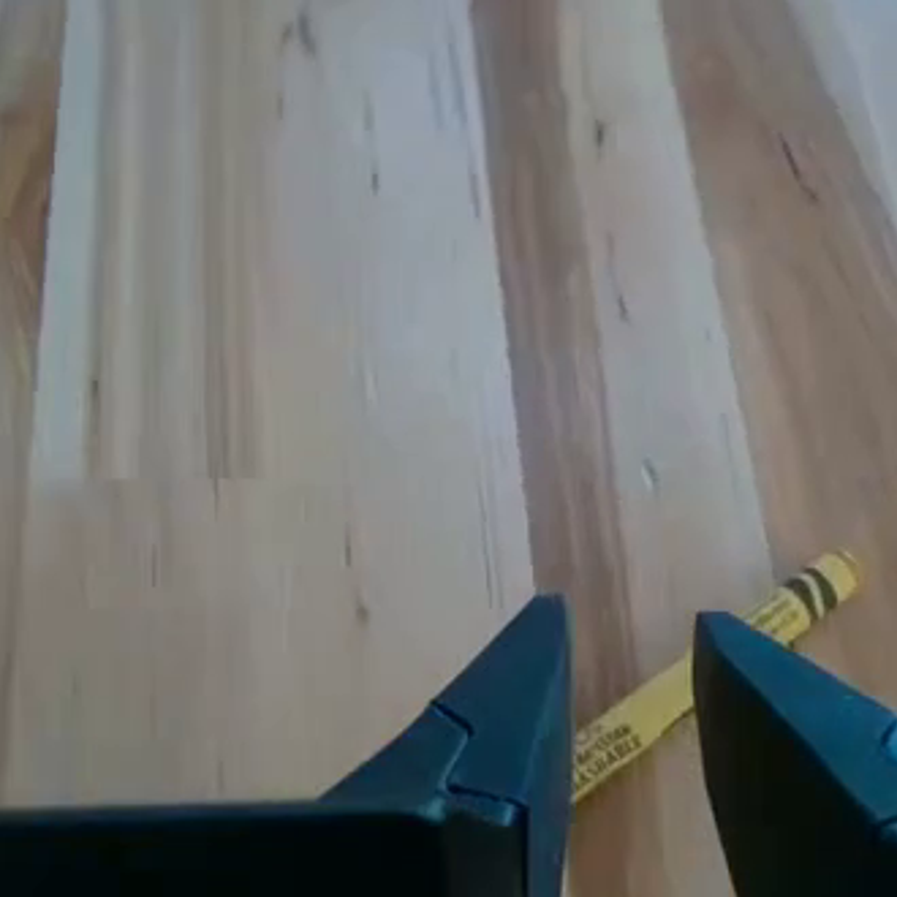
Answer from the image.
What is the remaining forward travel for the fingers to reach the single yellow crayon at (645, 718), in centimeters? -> 3.0 centimeters
